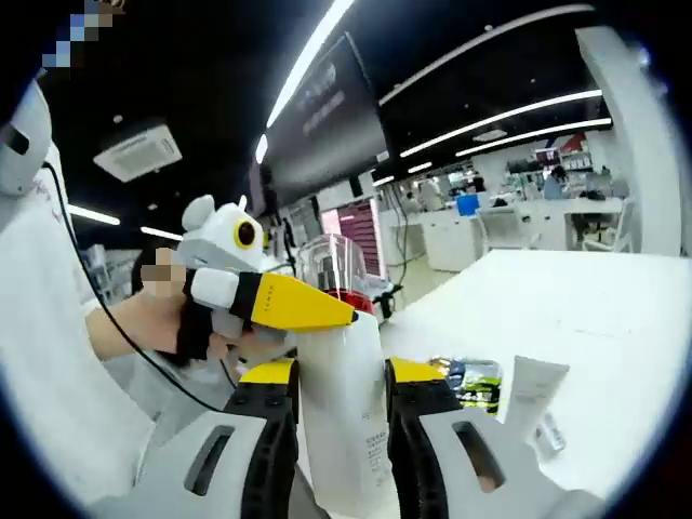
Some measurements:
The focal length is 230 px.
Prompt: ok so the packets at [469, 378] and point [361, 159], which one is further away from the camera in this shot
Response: point [361, 159]

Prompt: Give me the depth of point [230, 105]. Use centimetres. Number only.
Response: 182.9

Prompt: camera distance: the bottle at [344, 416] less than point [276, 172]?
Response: yes

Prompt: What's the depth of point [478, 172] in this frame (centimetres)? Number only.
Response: 530.4

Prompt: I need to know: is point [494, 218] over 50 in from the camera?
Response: yes

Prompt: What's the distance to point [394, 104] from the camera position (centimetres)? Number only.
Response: 300.2

